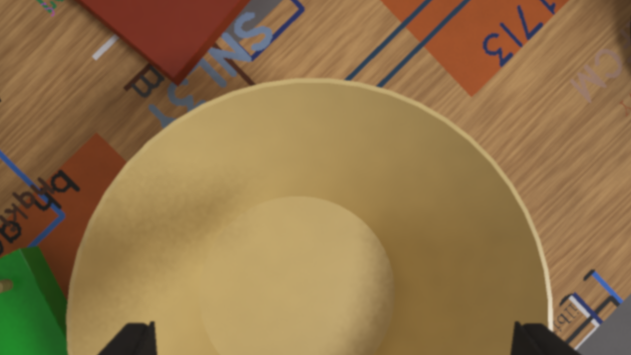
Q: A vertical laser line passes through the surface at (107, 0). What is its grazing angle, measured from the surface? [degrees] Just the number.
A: 90
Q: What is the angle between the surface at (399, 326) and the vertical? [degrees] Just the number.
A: 25
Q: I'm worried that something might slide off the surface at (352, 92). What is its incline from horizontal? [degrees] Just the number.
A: 65
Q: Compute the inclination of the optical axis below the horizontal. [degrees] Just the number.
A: 83
